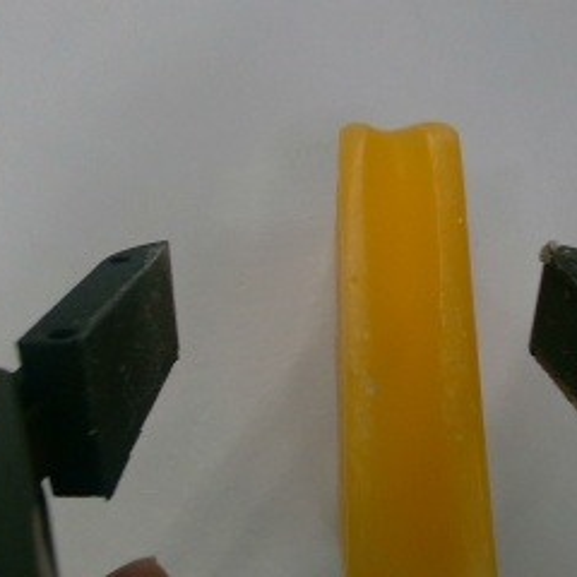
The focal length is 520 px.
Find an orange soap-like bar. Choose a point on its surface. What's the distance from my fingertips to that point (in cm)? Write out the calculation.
Where the fingertips would meet: at (345, 266), depth ≈ 10.8 cm
Orange soap-like bar: at (412, 429), depth ≈ 10.8 cm
Ahead = object depth − fingertip depth = 10.8 − 10.8 = 0.0 cm
Right of the fingertips ≈ 1.4 cm
Down from the fingertips ≈ 3.4 cm
Straight-line distance = √(ahead² + right² + down²) = √(0.0² + 1.4² + 3.4²) = 3.7 cm
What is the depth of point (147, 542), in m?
0.166
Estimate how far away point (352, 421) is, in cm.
11.0
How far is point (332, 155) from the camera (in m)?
0.200
